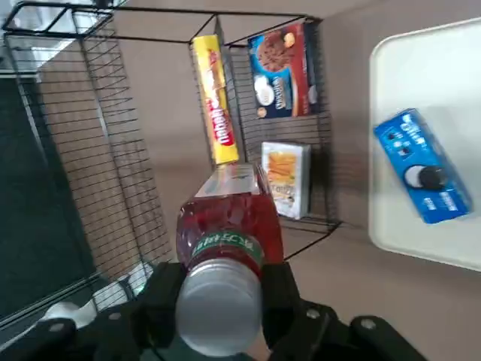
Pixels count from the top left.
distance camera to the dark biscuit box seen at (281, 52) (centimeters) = 52.7
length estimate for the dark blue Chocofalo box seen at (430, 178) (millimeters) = 176
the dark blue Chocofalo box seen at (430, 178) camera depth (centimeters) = 43.5
